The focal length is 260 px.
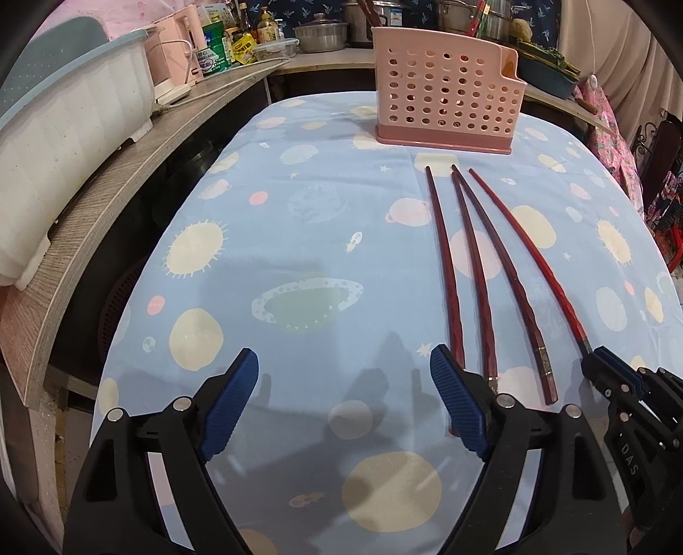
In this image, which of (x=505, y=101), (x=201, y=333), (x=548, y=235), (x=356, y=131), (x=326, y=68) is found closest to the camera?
(x=201, y=333)

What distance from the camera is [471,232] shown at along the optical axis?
0.195 m

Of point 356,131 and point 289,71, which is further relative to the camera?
point 289,71

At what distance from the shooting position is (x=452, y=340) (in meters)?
0.150

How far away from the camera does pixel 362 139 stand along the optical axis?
0.967 feet

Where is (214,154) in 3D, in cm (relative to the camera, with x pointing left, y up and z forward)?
(29.8, 28.5, 51.1)

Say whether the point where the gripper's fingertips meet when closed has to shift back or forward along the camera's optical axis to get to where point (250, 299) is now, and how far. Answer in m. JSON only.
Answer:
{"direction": "forward", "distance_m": 0.049}

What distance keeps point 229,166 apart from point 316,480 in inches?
13.06

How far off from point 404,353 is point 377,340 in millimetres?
19

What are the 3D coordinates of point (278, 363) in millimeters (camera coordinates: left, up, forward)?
(40, -54, 153)

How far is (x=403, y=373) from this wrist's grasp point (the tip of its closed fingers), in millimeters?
44

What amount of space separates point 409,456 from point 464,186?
234 mm

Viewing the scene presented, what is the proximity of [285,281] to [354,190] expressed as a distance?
0.111 m

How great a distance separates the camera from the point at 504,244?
18.9 centimetres

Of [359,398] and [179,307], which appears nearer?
[359,398]

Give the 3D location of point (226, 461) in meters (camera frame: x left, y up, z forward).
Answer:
(0.070, -0.111, 0.118)

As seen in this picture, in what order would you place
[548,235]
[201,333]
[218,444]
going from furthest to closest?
[548,235]
[201,333]
[218,444]

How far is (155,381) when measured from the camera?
0.479 ft

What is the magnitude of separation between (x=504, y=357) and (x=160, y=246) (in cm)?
31.5

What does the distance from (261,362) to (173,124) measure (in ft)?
1.177

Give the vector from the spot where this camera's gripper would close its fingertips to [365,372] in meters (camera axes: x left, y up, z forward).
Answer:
(-0.014, -0.022, 0.016)

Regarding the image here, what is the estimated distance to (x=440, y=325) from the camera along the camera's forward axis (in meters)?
0.158

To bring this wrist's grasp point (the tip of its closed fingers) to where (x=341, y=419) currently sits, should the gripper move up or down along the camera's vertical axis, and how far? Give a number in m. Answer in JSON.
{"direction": "down", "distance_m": 0.045}

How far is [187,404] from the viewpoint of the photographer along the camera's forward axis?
6.6cm

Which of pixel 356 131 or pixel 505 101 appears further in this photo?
pixel 356 131

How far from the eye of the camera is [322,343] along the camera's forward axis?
159 millimetres

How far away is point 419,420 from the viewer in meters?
0.127
